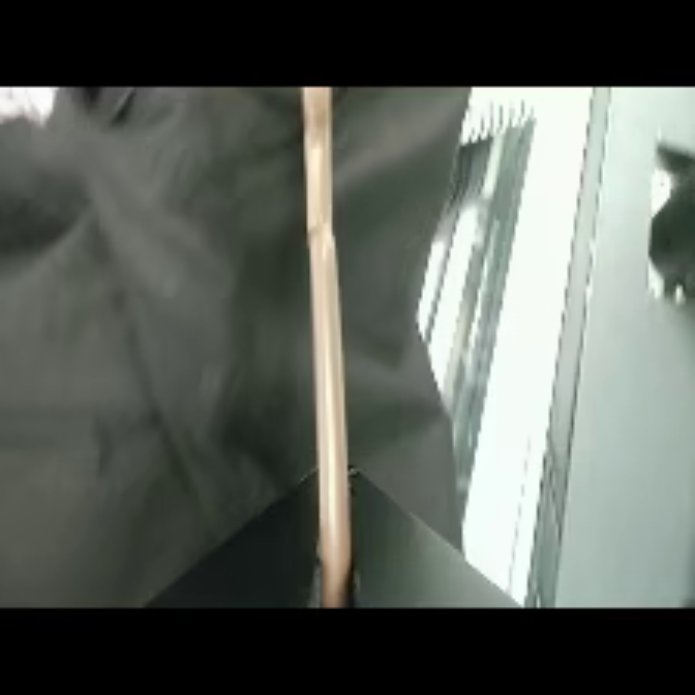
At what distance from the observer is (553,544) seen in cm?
41.2

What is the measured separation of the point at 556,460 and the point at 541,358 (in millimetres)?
68

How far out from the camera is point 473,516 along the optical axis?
412 millimetres

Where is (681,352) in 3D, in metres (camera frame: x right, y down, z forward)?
(0.235, -0.006, 0.490)

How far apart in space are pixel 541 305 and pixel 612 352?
2.12 inches

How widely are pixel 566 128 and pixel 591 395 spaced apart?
222 millimetres

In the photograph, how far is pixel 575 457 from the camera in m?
0.440

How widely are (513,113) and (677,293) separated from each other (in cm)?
17.9

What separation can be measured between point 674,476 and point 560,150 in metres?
0.252

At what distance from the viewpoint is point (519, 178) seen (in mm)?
535

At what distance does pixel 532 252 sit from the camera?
1.665 ft

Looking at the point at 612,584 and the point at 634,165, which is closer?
the point at 612,584

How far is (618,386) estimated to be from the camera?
0.468 metres

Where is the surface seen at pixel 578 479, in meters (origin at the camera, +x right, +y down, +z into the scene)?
(0.148, 0.069, 0.433)

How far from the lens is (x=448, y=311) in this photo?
18.56 inches

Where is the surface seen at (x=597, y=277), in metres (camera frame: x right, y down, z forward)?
(0.186, -0.056, 0.506)

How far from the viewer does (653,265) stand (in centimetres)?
52.2

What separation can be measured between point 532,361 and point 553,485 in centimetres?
8.1

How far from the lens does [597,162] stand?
1.811 feet
